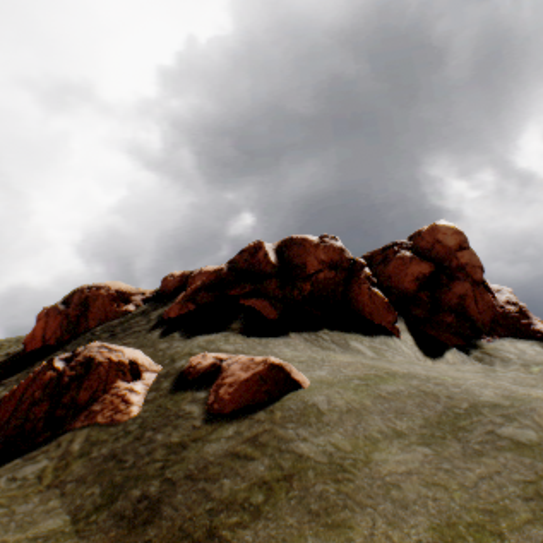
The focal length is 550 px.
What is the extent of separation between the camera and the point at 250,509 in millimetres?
12807

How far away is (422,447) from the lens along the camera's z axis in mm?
14773

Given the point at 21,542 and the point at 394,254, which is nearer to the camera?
the point at 21,542

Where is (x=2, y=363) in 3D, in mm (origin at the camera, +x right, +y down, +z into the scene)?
(-14964, 4881, 34662)

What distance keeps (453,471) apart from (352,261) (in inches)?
631

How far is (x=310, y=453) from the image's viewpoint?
1443 cm

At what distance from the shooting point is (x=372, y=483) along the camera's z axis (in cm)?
1327

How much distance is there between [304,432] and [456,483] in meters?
4.00

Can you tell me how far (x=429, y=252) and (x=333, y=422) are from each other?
74.4ft

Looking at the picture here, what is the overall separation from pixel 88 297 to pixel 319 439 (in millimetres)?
23173

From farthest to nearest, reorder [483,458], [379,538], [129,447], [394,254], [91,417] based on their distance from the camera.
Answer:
[394,254] > [91,417] > [129,447] > [483,458] > [379,538]

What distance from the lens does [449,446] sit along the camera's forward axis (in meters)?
14.9

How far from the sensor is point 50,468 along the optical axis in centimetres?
1747

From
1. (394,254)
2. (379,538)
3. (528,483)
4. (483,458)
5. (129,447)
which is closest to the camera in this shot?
(379,538)

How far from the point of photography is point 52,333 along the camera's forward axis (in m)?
34.2

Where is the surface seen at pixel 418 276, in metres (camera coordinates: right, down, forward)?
(9.40, 0.29, 34.29)

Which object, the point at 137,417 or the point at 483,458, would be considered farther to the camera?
the point at 137,417

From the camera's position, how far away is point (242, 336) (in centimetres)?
2439

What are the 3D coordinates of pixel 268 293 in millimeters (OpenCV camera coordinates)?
(-11, 960, 27519)

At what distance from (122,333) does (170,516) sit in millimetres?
17177

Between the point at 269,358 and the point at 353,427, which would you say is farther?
the point at 269,358

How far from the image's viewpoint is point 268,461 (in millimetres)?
14304

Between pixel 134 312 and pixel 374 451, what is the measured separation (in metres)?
21.1
